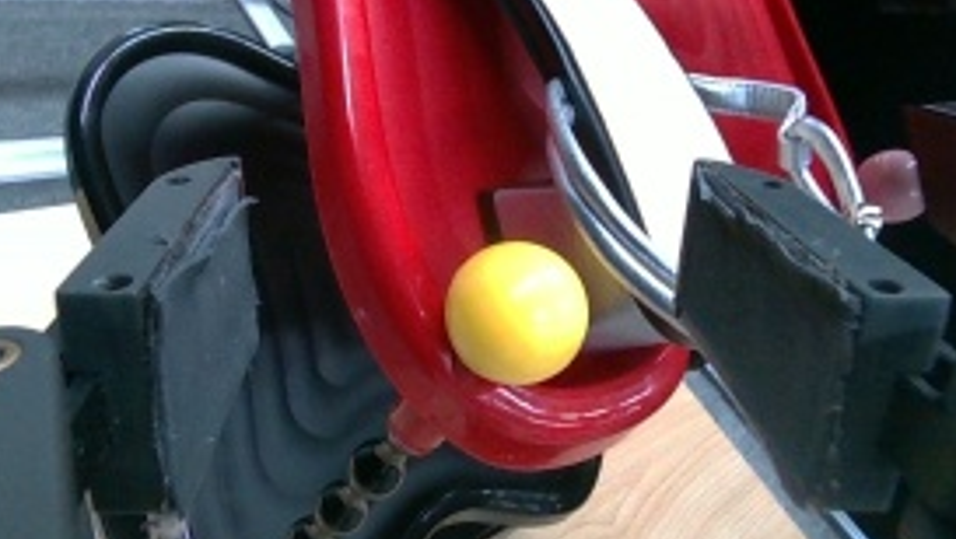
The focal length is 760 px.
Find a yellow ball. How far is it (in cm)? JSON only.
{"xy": [516, 295], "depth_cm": 15.8}
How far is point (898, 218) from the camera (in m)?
0.319
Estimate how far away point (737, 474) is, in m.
0.674
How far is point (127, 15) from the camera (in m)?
1.721
